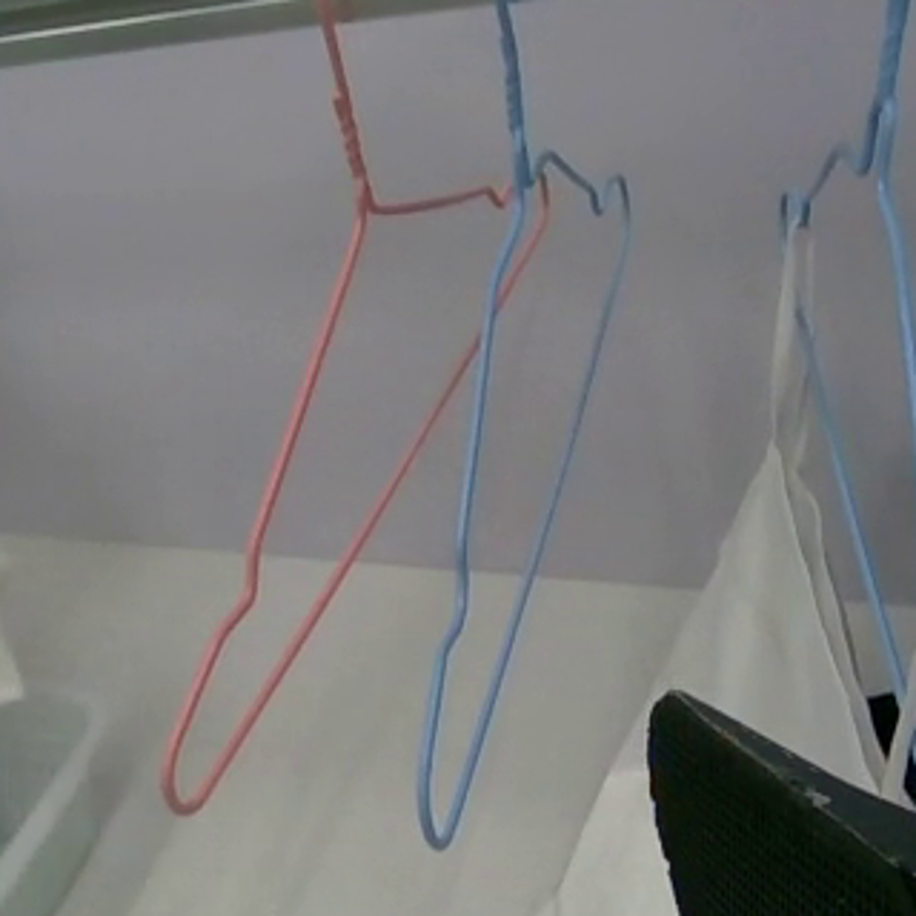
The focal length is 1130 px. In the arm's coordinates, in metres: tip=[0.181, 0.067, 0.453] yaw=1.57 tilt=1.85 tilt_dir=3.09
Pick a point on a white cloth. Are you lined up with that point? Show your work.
White cloth: at (765, 645)
Spot straight below the gripper: below the picture
Gap right in the picture ≈ 0.168 m
Gap up in the picture ≈ 0.284 m
Picture right, in the arm's axes = (cos(yaw), sin(yaw)) = (cos(1.57), sin(1.57)) = (0.001, 1.000)
Picture up, in the arm's axes = (-sin(yaw), cos(yaw)) = (-1.000, 0.001)
Move = gap right × picture right + gap up × picture up = 0.168 × (0.001, 1.000) + 0.284 × (-1.000, 0.001) = (-0.284, 0.168) m
New position = tip + move = (0.181, 0.067) + (-0.284, 0.168) = (-0.103, 0.235) m
Length of the move = √((-0.284)² + 0.168²) = 0.330 m
Lined up (within 0.02 m)? 0.330 ≥ 0.02, so no
